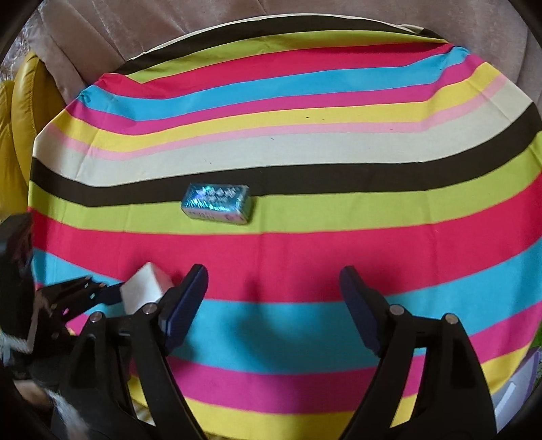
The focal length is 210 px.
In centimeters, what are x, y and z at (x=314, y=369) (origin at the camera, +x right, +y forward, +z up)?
(3.2, 13.0, -12.8)

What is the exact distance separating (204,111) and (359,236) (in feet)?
1.106

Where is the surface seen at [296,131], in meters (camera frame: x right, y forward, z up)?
(0.030, 0.272, 0.109)

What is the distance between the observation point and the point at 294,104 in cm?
30.8

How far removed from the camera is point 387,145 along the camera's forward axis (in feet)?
0.780

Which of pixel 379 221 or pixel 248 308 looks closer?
pixel 248 308

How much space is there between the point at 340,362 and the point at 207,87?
492mm

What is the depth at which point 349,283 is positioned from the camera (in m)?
0.097

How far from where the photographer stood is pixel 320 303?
15.9 centimetres

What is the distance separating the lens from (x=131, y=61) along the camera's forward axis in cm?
32.5

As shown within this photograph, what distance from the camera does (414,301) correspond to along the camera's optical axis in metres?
0.142

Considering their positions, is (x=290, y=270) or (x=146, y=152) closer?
(x=290, y=270)

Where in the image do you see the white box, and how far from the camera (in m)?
[144, 291], 0.134 m

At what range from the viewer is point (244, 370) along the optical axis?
0.135 meters

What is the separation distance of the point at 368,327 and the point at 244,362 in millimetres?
122

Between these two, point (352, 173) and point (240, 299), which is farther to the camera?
point (352, 173)

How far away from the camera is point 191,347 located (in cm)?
14.9

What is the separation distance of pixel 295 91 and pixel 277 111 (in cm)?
6.8
